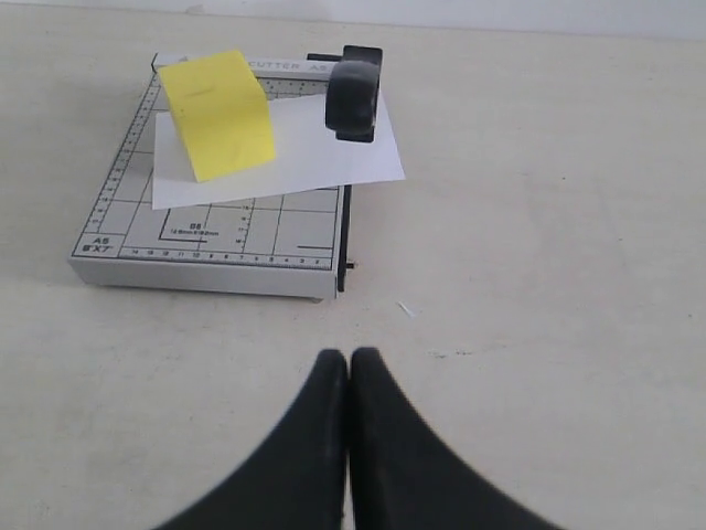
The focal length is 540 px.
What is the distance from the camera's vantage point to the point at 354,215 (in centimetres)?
43.5

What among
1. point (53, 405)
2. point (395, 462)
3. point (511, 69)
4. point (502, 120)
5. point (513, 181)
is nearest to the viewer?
point (395, 462)

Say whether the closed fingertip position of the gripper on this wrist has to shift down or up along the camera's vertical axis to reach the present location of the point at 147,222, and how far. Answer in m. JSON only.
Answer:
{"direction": "up", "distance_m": 0.044}

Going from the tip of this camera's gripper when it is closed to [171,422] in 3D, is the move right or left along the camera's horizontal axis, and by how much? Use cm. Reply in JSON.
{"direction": "left", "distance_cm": 10.8}

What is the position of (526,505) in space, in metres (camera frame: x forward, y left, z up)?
(0.306, -0.098, -0.147)

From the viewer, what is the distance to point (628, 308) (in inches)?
15.13

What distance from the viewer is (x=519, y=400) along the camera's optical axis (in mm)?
343

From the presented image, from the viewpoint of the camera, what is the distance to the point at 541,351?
36.3cm

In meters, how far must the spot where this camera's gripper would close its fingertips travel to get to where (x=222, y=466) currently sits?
0.23

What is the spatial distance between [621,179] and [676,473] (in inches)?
9.44

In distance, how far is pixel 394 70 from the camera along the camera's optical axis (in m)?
0.56

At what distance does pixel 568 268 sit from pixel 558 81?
235mm

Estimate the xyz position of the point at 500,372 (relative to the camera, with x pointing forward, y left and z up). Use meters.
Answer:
(0.354, -0.096, -0.086)

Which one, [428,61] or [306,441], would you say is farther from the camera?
[428,61]

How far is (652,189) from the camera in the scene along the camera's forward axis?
0.46 metres

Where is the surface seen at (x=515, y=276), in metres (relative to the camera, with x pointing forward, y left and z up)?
(0.400, -0.121, -0.026)

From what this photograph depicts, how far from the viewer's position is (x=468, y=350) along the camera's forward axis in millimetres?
363

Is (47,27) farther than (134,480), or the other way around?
(47,27)

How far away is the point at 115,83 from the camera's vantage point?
0.54m

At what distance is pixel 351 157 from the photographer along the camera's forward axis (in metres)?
0.42

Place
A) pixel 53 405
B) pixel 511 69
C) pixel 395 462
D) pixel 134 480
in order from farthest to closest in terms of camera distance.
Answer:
pixel 511 69 → pixel 53 405 → pixel 134 480 → pixel 395 462

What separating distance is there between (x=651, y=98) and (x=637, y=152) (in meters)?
0.09

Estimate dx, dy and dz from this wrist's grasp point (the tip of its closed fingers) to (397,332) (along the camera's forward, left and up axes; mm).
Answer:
(251, -32, -31)

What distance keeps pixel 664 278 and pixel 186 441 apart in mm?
346

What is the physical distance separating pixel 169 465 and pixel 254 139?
0.22 metres

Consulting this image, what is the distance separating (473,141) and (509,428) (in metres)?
0.26

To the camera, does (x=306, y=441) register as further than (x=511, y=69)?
No
